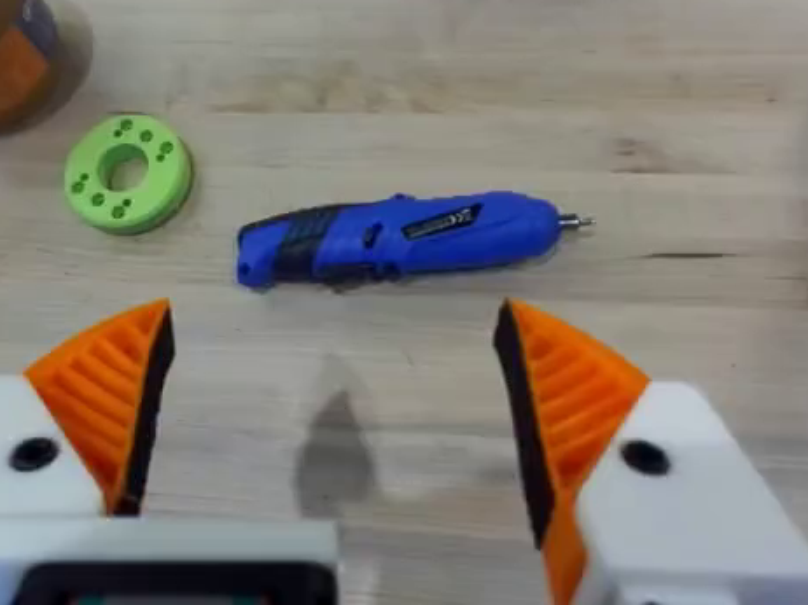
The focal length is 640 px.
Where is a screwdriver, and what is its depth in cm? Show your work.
Pixel: (404, 238)
Endpoints: (237, 258), (577, 215)
Span in the image = √((577 - 237)² + (258 - 215)²) = 343 px
True span ≈ 22.4 cm
Distance from the camera = focal length · true span / span in the image = 640 · 22.4 / 343 = 41.8 cm
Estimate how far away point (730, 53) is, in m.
0.452
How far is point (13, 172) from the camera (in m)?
0.488
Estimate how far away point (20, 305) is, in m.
0.454
